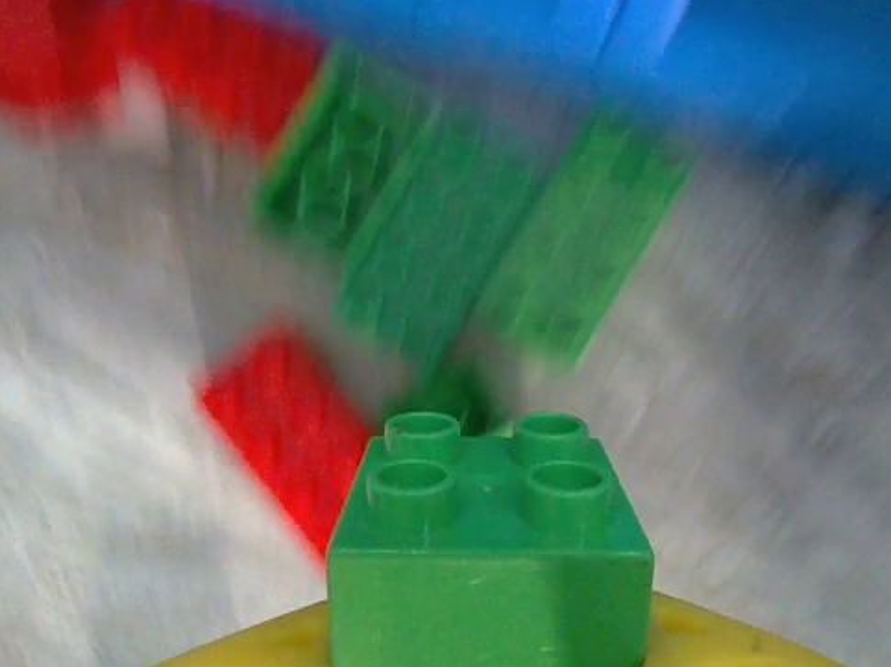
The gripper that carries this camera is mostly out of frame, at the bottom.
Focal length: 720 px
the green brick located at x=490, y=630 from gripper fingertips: 1.0 in
